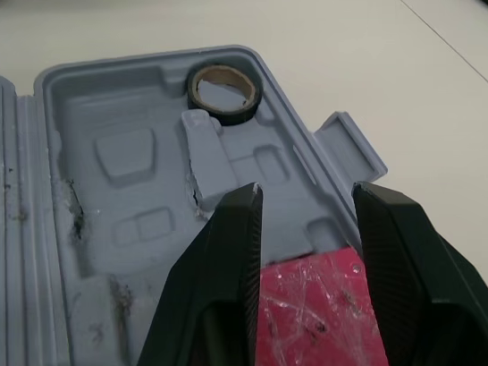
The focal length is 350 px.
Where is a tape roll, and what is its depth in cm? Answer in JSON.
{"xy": [216, 74], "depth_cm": 20.6}
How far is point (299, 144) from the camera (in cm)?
17.9
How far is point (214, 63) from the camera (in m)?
0.206
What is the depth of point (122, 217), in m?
0.148
